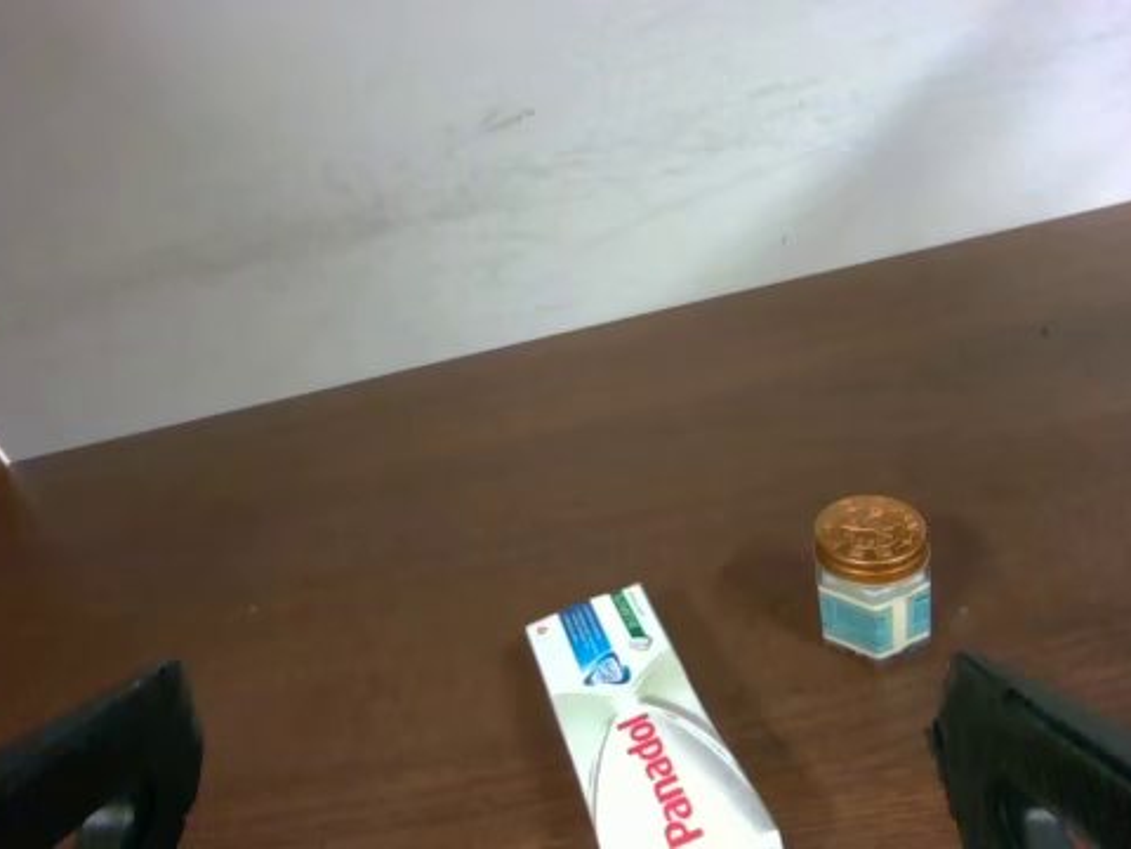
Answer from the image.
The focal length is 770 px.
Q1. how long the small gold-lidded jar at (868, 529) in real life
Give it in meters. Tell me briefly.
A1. About 0.061 m.

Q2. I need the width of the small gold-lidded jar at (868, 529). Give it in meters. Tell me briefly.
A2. About 0.039 m across.

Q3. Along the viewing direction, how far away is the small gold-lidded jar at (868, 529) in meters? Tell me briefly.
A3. Looks like 0.277 m.

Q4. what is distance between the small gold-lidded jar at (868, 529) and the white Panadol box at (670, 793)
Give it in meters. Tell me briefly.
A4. Estimated: 0.116 m.

